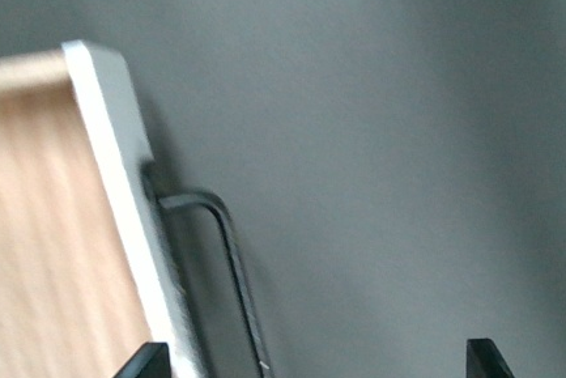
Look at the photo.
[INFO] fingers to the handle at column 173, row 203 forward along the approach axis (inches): 3.5
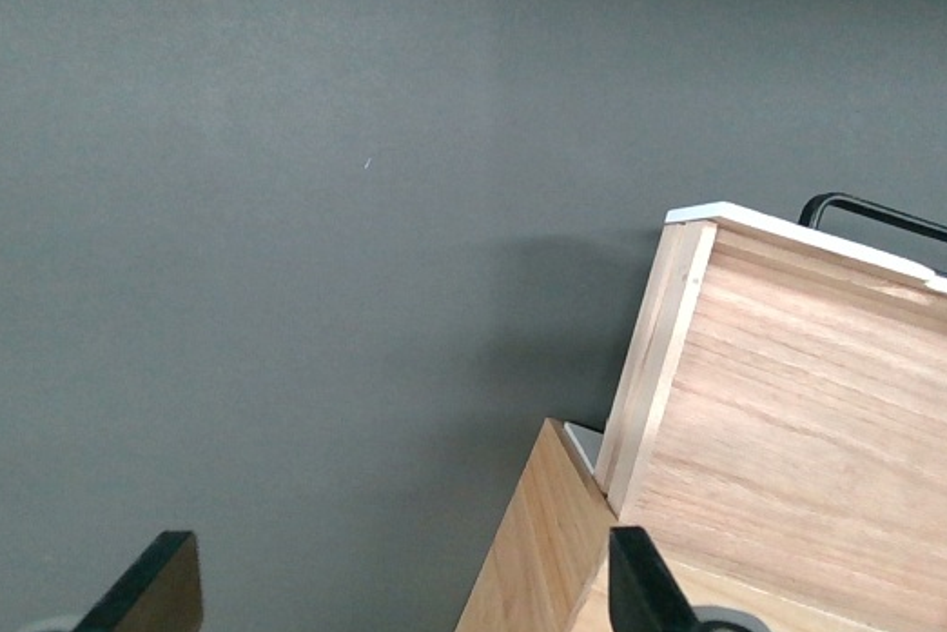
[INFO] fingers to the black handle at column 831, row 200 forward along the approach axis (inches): 11.5
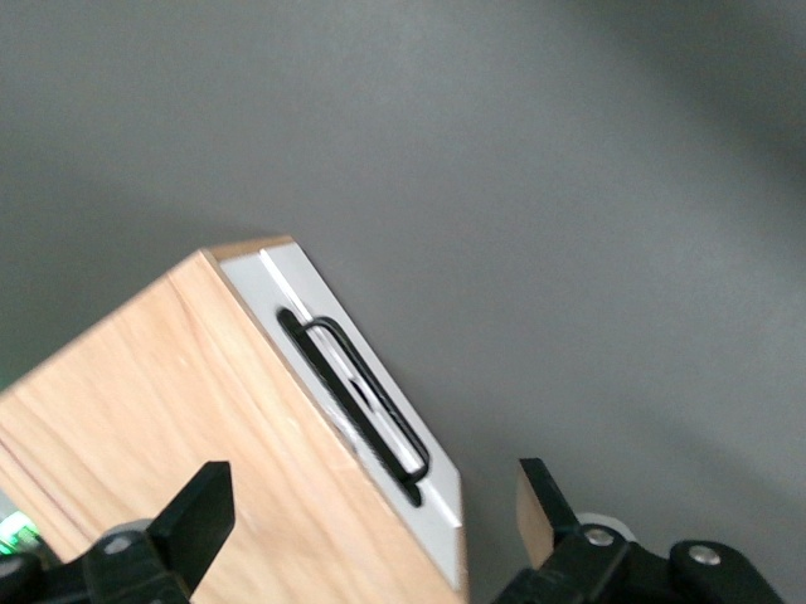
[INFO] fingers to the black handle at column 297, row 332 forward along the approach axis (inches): 9.2
